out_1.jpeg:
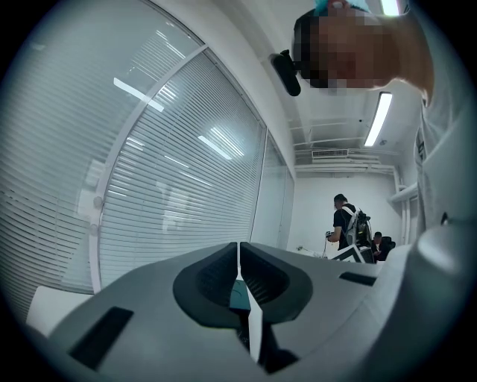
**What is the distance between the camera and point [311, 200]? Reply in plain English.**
In this image, the depth of point [311, 200] is roughly 2.78 metres.

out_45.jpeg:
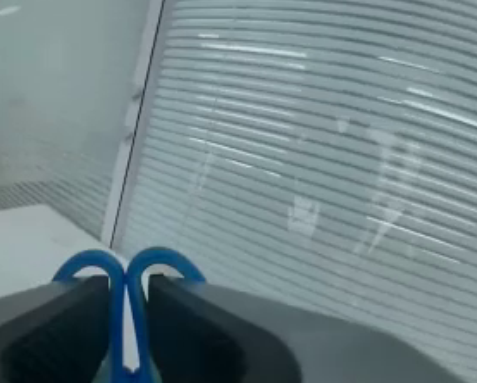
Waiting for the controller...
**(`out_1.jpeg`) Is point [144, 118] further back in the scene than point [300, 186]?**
No.

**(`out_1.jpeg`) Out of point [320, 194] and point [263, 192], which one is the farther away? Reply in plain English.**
Between point [263, 192] and point [320, 194], the one that lies farther from the camera is point [320, 194].

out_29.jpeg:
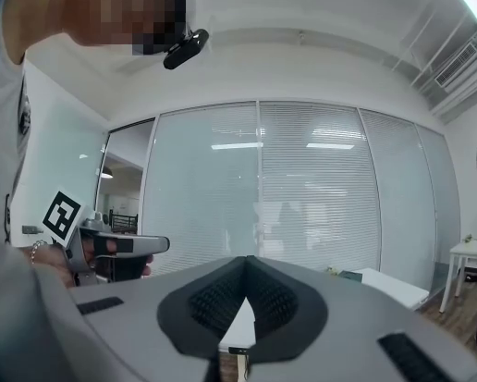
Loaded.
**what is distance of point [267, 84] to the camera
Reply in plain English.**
From where the picture was taken, point [267, 84] is about 1.22 metres away.

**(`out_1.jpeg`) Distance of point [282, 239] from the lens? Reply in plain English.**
The distance from the camera to point [282, 239] comes out to 2.19 metres.

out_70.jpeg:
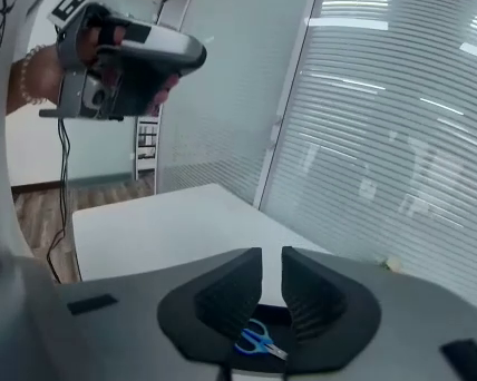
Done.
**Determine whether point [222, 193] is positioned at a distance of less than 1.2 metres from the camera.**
Yes.

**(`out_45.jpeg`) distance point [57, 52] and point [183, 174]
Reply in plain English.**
Point [57, 52] and point [183, 174] sit about 0.55 metres from each other.

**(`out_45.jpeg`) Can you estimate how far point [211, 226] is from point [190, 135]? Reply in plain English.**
The estimated distance from point [211, 226] to point [190, 135] is 0.19 metres.

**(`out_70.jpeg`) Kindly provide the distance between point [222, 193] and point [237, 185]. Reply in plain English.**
As the crow flies, point [222, 193] to point [237, 185] is 0.08 metres.

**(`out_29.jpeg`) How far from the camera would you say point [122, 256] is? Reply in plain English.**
Measured from the camera, point [122, 256] is 0.14 metres away.

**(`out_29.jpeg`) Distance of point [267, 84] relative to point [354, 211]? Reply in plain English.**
Point [354, 211] and point [267, 84] are 1.47 metres apart.

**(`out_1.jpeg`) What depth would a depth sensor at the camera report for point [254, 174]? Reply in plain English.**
The distance from the camera to point [254, 174] comes out to 1.09 metres.

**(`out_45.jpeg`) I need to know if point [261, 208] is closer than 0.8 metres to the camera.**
Yes.

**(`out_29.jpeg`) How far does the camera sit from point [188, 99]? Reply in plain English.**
Point [188, 99] lies at roughly 1.31 metres from the camera.

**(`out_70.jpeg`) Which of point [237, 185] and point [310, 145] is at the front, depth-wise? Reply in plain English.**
Comparing point [237, 185] with point [310, 145], the nearer to the camera is point [310, 145].

